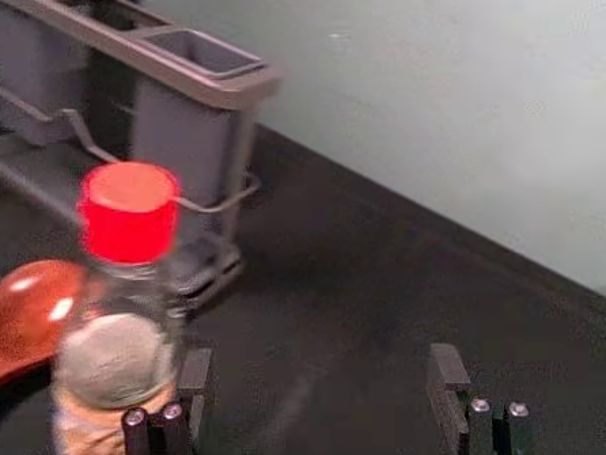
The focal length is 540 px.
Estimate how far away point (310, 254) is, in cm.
44.1
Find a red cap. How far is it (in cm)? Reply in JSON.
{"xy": [127, 205], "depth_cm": 16.0}
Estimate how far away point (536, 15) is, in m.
0.70
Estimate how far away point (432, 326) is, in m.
0.40
